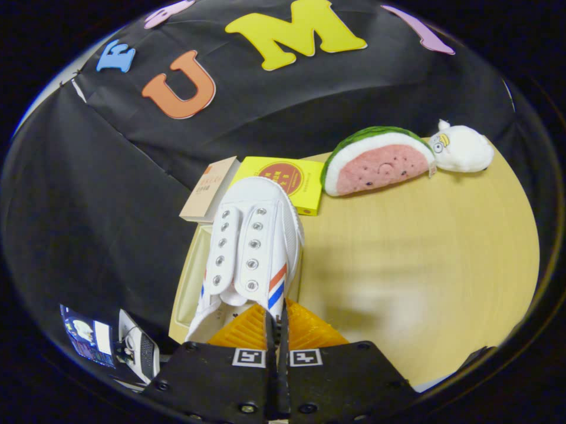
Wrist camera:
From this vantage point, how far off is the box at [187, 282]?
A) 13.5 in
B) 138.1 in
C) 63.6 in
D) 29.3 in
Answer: A) 13.5 in
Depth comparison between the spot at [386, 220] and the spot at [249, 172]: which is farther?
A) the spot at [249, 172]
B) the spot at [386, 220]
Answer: A) the spot at [249, 172]
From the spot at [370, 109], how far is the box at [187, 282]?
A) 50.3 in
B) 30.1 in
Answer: B) 30.1 in
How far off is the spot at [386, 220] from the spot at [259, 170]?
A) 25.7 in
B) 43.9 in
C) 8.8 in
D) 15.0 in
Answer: D) 15.0 in
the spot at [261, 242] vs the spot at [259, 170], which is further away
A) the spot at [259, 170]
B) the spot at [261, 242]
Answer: A) the spot at [259, 170]
